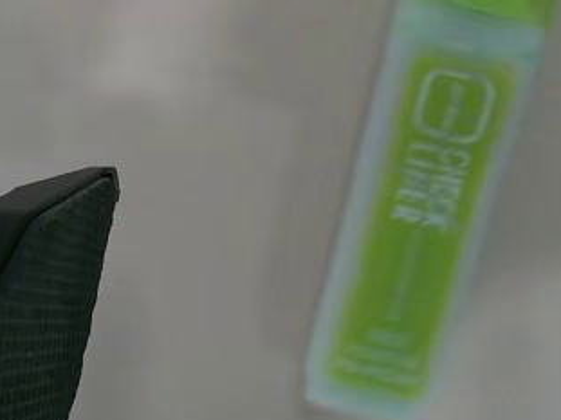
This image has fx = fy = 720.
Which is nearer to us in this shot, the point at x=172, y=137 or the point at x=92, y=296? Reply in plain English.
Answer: The point at x=92, y=296 sits closer.
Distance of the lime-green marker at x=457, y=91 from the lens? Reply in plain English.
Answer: I'd estimate 11.6 centimeters.
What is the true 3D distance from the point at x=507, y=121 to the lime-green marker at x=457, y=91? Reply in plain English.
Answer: The distance is about 1.0 centimeters.
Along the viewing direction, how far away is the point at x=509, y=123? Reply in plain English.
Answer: It's roughly 11.7 centimeters from the lens.
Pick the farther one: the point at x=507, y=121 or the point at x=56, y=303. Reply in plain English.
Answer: The point at x=507, y=121.
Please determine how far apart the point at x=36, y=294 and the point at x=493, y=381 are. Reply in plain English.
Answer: They're about 9.1 centimeters apart.
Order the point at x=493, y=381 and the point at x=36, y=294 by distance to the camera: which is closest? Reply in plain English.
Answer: The point at x=36, y=294.
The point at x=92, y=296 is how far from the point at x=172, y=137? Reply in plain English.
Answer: ~4.5 centimeters
